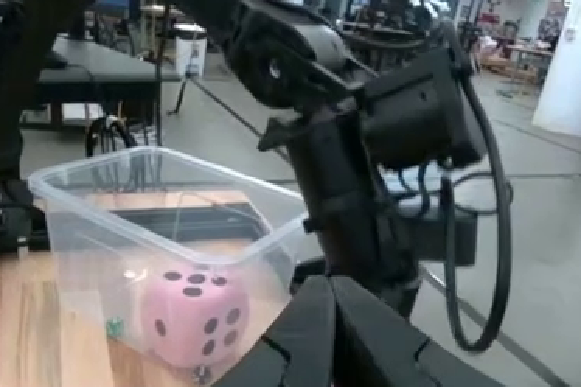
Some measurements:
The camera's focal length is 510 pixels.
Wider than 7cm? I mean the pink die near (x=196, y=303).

Yes.

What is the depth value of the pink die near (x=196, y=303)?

45.2cm.

